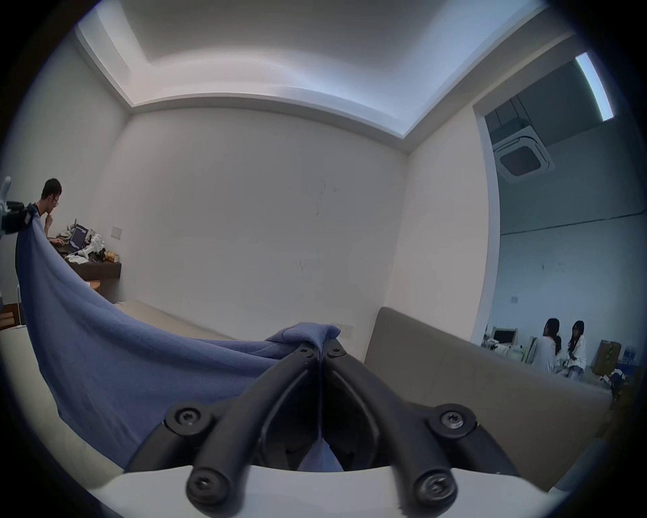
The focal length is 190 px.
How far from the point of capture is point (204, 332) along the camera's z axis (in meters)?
1.129

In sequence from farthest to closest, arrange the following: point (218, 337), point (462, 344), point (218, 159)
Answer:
point (218, 159) → point (218, 337) → point (462, 344)

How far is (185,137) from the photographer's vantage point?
117.9 cm

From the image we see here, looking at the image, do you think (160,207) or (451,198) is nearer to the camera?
(451,198)

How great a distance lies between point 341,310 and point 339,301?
6.8cm

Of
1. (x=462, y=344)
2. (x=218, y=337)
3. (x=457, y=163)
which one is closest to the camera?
(x=462, y=344)

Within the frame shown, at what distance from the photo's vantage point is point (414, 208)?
130.3cm

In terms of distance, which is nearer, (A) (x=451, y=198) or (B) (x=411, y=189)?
(A) (x=451, y=198)

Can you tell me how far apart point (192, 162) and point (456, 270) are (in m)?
1.977

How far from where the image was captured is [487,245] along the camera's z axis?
2.083 feet

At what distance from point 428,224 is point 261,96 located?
5.372ft

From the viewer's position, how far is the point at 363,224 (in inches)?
55.81

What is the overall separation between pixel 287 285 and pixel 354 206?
77.0 cm

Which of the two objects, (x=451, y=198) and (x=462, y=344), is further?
(x=451, y=198)

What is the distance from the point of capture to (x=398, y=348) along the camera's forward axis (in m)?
0.984

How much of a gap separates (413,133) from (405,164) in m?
0.321

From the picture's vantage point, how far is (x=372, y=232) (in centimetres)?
142.8

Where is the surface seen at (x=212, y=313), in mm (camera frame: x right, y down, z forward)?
(-821, 395, 1216)

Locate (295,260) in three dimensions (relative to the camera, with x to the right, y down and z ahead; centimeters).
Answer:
(-19.7, 1.0, 133.0)

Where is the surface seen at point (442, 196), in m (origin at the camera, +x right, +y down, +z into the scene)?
(0.736, -0.390, 0.996)

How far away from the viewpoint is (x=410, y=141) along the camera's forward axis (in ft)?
4.357

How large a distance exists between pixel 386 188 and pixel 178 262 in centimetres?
176.0

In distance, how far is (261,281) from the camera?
4.222 feet
